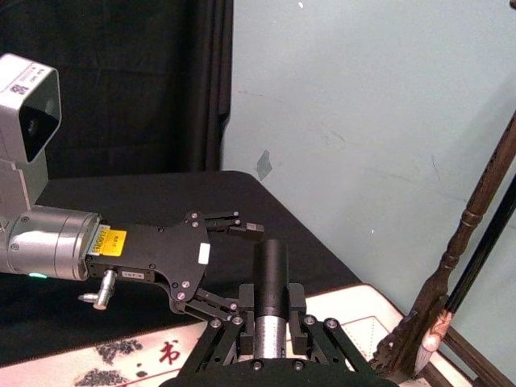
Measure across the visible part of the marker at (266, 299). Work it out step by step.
True span ≈ 1.7 cm
Edges: (254, 299), (288, 299)
Span in pixels = 288 − 254 = 34 px
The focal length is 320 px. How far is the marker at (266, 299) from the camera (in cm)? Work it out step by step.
Depth = focal length × true span ÷ span in pixels = 320 × 1.7 ÷ 34 = 16.0 cm
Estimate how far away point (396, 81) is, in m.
0.41
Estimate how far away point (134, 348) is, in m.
0.33
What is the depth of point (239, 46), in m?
0.81
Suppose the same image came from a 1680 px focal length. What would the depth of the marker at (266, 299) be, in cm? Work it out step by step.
Depth = focal length × true span ÷ span in pixels = 1680 × 1.7 ÷ 34 = 84.0 cm
